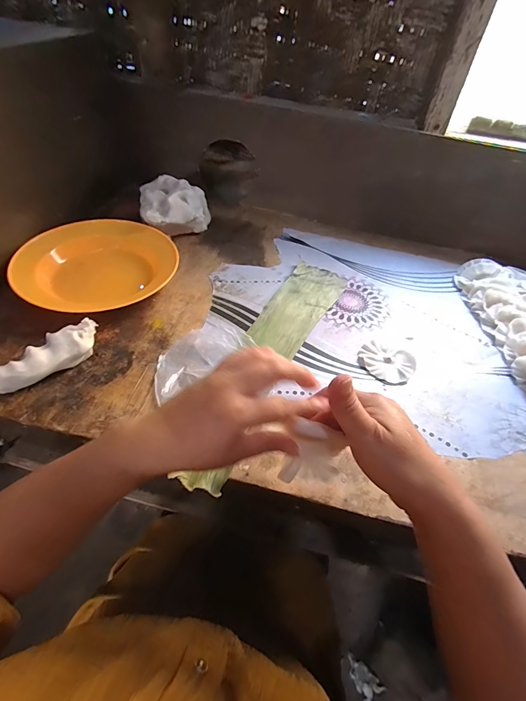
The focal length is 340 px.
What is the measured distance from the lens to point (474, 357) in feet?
1.556

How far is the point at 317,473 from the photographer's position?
302 millimetres

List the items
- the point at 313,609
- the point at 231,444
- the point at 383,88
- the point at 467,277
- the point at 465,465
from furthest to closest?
the point at 383,88 → the point at 467,277 → the point at 313,609 → the point at 465,465 → the point at 231,444

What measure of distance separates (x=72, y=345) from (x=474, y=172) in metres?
0.684

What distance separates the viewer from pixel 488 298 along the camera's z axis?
523mm

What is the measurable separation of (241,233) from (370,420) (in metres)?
0.493

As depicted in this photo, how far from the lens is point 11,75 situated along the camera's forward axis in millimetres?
409

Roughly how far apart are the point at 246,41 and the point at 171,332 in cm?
63.1

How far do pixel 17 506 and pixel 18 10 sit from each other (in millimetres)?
964

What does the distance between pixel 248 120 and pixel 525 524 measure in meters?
0.695

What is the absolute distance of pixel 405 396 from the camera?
0.413 m

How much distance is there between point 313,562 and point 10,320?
22.55 inches

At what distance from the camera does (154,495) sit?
0.578m

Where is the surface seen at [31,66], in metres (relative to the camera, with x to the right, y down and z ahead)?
(-0.299, -0.367, 0.433)

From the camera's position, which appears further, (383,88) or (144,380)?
(383,88)

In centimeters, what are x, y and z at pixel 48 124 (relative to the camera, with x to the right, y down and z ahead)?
(-30.6, -32.2, 47.8)

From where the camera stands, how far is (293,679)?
29.1 cm

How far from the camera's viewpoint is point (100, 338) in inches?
16.86

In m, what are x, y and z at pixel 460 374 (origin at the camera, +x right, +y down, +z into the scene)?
(0.263, 0.032, 0.446)

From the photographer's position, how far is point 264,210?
2.230 feet

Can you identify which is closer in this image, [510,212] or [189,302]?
[189,302]

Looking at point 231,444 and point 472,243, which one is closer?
point 231,444

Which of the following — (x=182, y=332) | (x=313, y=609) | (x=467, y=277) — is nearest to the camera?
(x=182, y=332)
